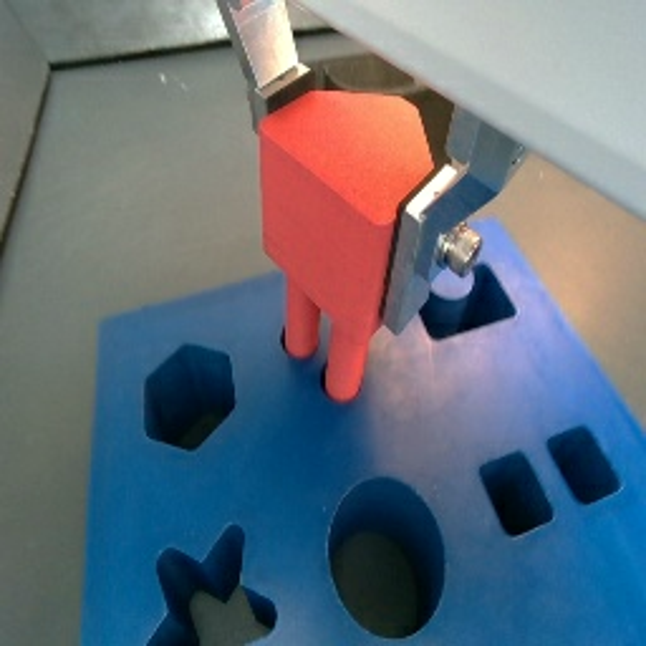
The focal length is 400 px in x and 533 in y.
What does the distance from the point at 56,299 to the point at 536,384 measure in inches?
11.68

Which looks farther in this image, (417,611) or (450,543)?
(417,611)

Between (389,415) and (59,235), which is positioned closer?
(389,415)

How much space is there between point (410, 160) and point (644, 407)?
211 mm

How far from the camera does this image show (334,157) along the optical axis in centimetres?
12.3

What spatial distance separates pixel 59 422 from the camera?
225mm

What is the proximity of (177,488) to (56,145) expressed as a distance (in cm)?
32.7

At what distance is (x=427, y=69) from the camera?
74 mm

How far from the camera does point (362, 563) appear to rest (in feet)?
0.617

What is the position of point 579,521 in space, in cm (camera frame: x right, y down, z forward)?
(10.1, 5.6, 15.0)

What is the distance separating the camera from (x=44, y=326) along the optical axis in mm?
259

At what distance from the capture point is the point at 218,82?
42.1 cm

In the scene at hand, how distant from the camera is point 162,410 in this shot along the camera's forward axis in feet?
0.646

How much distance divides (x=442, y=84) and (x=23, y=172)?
39.2 centimetres

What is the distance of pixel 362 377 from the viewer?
0.588ft

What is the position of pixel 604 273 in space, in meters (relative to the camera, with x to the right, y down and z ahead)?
(0.211, -0.028, 0.286)

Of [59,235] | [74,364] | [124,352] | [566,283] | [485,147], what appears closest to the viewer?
[485,147]

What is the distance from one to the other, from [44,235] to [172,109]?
0.158 m

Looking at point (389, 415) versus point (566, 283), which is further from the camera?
point (566, 283)

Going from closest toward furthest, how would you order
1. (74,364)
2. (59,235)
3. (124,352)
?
(124,352) → (74,364) → (59,235)

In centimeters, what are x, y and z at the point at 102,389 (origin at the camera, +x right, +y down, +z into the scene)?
(-9.7, 2.2, 17.8)

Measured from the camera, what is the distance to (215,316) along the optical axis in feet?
0.651

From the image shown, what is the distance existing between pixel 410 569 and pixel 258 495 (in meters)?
0.083
